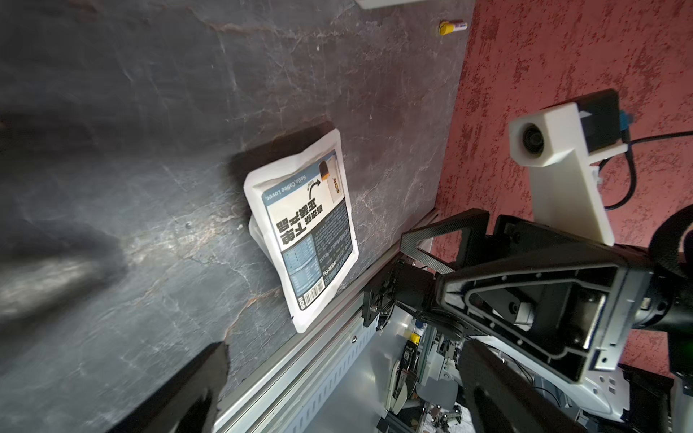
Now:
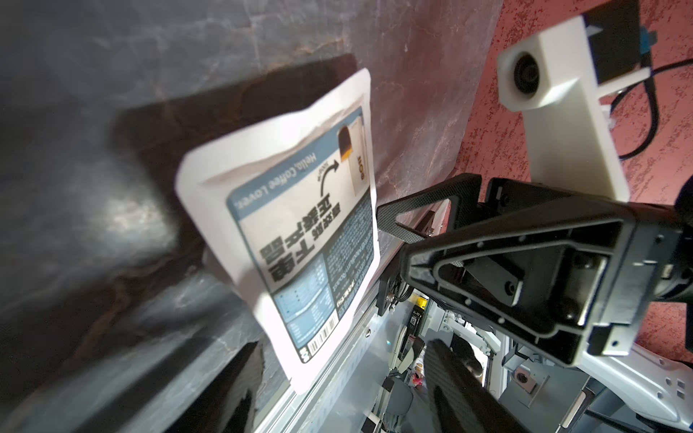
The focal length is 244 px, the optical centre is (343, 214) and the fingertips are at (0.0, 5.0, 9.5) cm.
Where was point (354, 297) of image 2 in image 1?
[336, 274]
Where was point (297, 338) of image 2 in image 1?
[296, 288]
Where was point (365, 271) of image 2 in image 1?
[345, 258]
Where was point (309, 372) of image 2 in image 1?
[307, 319]
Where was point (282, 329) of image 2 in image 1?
[287, 278]
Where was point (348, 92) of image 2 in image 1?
[325, 142]
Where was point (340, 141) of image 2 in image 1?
[320, 169]
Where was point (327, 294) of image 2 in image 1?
[315, 263]
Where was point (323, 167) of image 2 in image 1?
[310, 183]
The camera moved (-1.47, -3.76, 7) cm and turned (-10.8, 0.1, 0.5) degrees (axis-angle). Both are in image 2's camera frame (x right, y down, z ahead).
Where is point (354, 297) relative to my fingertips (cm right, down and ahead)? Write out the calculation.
In image 1: (336, 274)
Lens distortion: small
Without the rotation = (336, 274) rotated by (10.8, -0.1, -0.5) degrees = (336, 227)
Shift in y = 227 − 297 = -70 px
Pixels from centre = 227 − 214 = 13 px
Depth = (focal length × move down − pixels from centre × move ahead) ÷ shift = (244 × (-3.76) − 13 × 7) ÷ (-70) = (-917.44 − 91) ÷ (-70) = -1008.44 ÷ (-70) = 14.4 cm
Right of the camera ≈ 0.7 cm
Down from the camera ≈ 4.6 cm
Offset = (right, down, depth) − fingertips = (0.7, 4.6, 14.4) − (0.0, 5.0, 9.5) = (0.7, -0.4, 4.9) cm
Between the fingers? no
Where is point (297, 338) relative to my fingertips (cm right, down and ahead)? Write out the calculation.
In image 1: (296, 288)
Lens distortion: small
Without the rotation = (296, 288) rotated by (10.8, -0.1, -0.5) degrees = (298, 240)
Shift in y = 240 − 338 = -98 px
Pixels from centre = 240 − 214 = 26 px
Depth = (focal length × move down − pixels from centre × move ahead) ÷ shift = (244 × (-3.76) − 26 × 7) ÷ (-98) = (-917.44 − 182) ÷ (-98) = -1099.44 ÷ (-98) = 11.2 cm
Right of the camera ≈ -2.1 cm
Down from the camera ≈ 5.3 cm
Offset = (right, down, depth) − fingertips = (-2.1, 5.3, 11.2) − (0.0, 5.0, 9.5) = (-2.1, 0.3, 1.7) cm
Between the fingers? maybe
